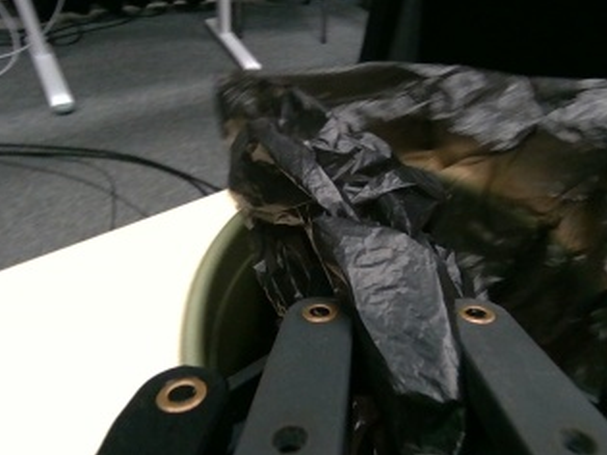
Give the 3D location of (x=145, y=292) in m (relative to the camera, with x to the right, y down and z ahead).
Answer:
(-0.148, 0.061, 0.407)

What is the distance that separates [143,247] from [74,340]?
0.107 m

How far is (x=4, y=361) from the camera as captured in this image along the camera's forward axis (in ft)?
1.162

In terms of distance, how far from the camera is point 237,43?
77.98 inches

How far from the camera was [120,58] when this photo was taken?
6.118ft

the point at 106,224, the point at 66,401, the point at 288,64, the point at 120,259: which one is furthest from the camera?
the point at 288,64

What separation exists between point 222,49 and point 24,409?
196.6 cm

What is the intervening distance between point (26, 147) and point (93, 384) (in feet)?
4.501

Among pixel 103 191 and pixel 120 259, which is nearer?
pixel 120 259

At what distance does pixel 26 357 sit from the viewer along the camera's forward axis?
357mm

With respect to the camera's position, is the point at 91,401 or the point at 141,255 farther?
the point at 141,255

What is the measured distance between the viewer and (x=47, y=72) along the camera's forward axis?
1657mm

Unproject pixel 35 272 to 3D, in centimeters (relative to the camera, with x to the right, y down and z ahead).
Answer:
(-24.8, 4.2, 41.0)

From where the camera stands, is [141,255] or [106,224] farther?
[106,224]

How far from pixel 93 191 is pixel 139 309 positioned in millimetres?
1091

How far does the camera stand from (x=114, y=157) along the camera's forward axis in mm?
1460

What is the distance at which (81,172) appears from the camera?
1.395 m

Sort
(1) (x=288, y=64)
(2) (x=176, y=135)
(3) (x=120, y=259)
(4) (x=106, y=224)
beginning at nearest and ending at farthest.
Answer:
(3) (x=120, y=259) < (4) (x=106, y=224) < (2) (x=176, y=135) < (1) (x=288, y=64)

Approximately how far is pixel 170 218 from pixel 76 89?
1508 mm

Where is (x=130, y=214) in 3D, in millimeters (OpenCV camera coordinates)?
(-518, -38, 1306)

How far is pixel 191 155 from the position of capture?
1.517m

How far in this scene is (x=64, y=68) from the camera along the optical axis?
1.760m

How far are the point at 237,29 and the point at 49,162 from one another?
114.4 cm
